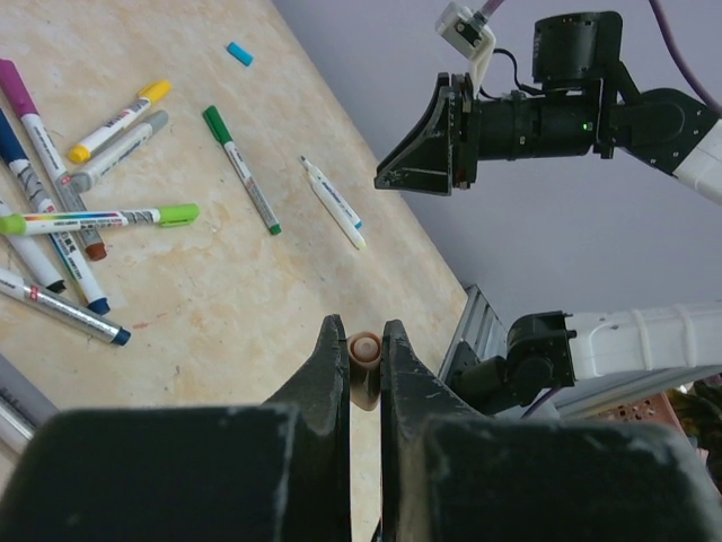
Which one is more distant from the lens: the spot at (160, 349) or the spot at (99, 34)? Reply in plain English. the spot at (99, 34)
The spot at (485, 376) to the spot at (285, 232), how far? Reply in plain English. Roughly 284 millimeters.
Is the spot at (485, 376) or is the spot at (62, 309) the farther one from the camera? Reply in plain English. The spot at (485, 376).
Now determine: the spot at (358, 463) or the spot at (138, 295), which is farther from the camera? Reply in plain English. The spot at (138, 295) is farther.
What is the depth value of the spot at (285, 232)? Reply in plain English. I'd estimate 438 millimeters.
